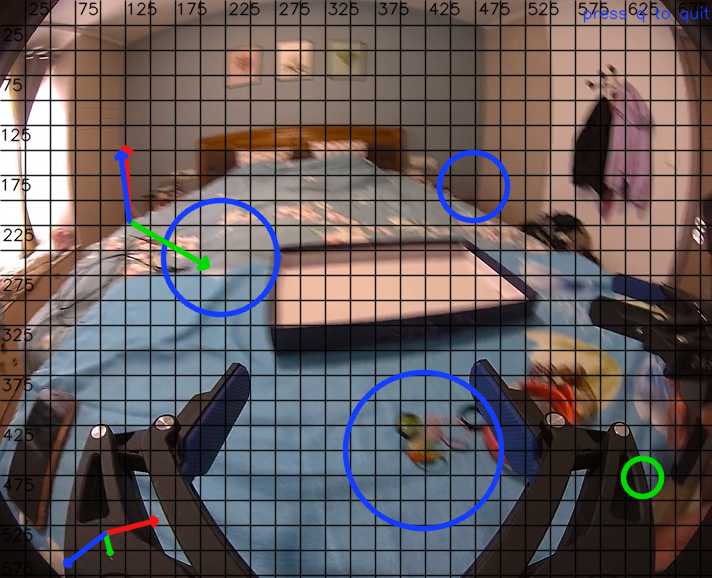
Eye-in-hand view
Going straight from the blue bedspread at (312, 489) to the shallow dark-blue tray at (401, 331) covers 0.15 metres.
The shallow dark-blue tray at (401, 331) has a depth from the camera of 0.24 metres.
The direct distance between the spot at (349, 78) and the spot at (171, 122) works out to 1.64 metres.
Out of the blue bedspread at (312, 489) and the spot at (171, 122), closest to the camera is the blue bedspread at (312, 489).
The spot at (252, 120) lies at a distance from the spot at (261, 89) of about 0.30 metres.
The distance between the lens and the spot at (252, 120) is 1.89 metres.
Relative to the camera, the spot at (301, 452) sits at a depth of 0.15 metres.
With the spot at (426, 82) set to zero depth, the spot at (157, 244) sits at -1.17 metres.
